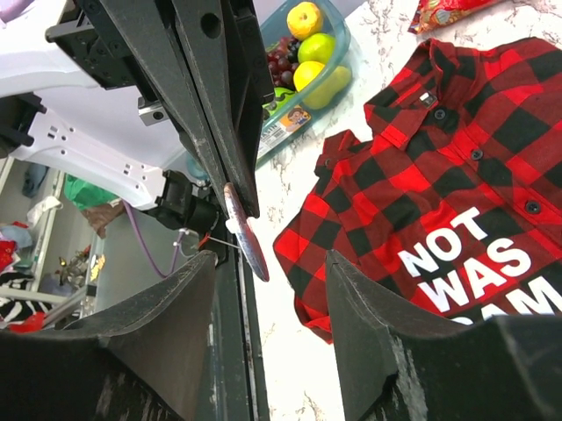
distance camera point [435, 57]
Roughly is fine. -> About 385 millimeters
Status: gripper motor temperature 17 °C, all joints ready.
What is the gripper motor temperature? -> The gripper motor temperature is 17 °C.
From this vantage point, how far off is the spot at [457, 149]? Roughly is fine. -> About 394 millimeters
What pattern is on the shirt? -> Red and black plaid
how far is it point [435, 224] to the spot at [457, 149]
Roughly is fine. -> About 92 millimeters
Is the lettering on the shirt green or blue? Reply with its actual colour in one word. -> White
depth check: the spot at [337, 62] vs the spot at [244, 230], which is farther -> The spot at [337, 62]
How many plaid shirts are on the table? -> There is one plaid shirt on the table.
